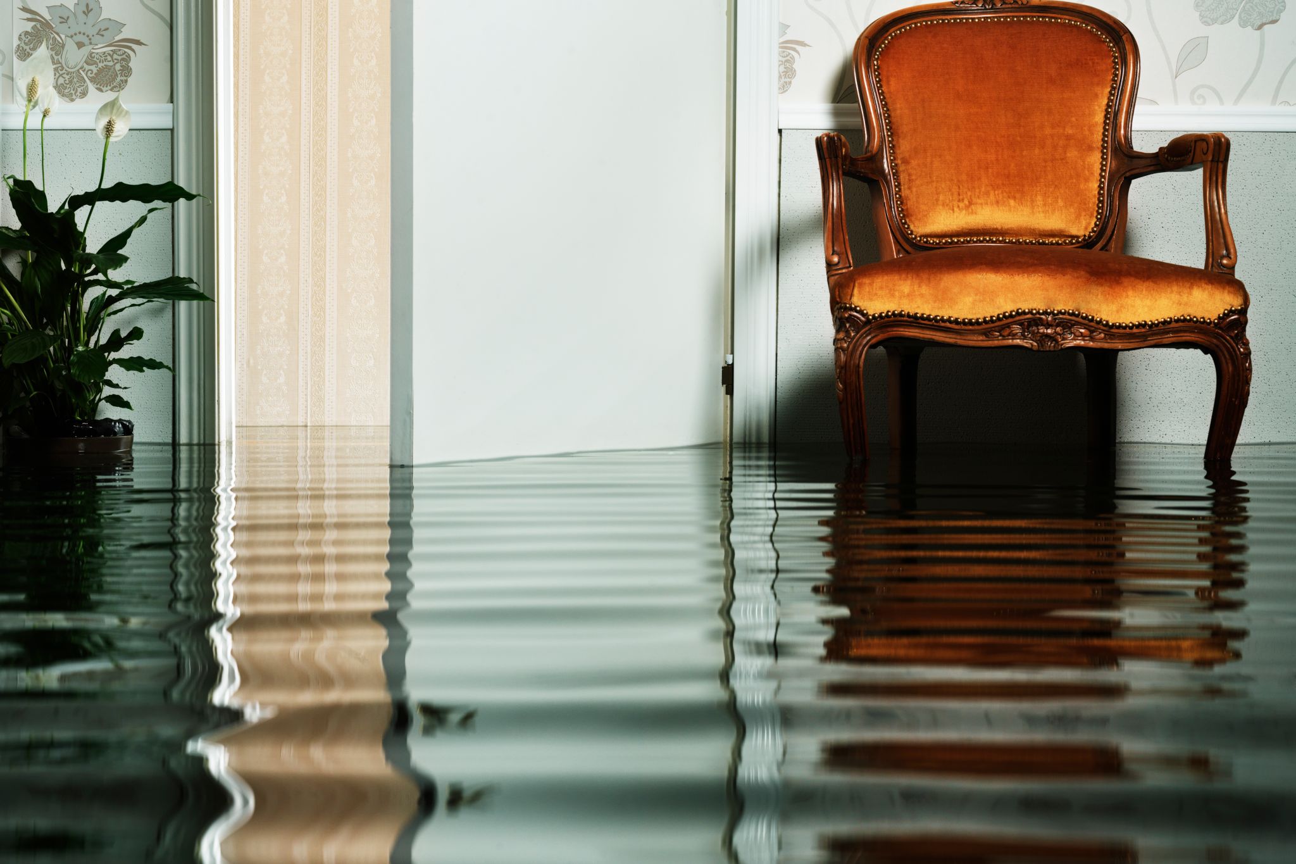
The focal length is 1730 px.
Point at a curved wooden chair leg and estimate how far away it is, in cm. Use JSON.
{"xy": [1229, 394], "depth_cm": 250.8}
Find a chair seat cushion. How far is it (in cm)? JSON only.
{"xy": [1036, 284], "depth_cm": 245.2}
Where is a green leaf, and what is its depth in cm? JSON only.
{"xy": [132, 194], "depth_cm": 292.8}
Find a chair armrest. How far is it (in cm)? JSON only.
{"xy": [1210, 187], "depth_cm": 264.3}
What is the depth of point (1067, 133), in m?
2.92
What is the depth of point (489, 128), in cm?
240.5
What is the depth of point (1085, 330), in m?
2.46
